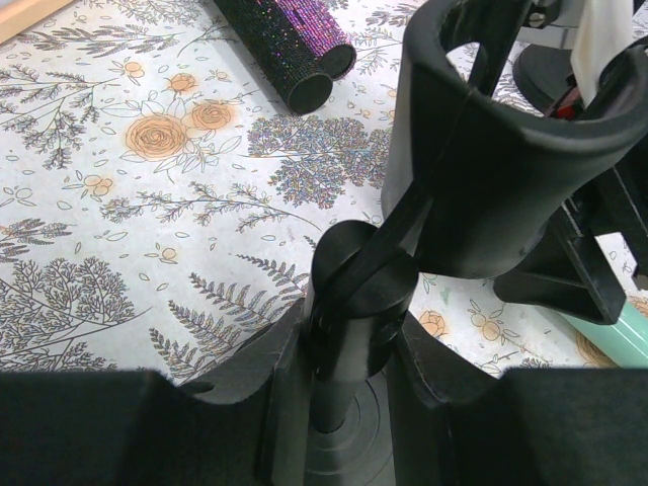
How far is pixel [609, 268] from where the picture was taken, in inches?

I'd say 7.7 in.

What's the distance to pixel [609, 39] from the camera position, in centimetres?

Somewhere near 15.7 cm.

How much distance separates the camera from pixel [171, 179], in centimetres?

Maybe 28.9 cm.

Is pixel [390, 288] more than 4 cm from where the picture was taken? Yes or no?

Yes

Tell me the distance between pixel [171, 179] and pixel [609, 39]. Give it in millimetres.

Best guess: 248 mm.

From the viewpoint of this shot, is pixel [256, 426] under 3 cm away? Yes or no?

No

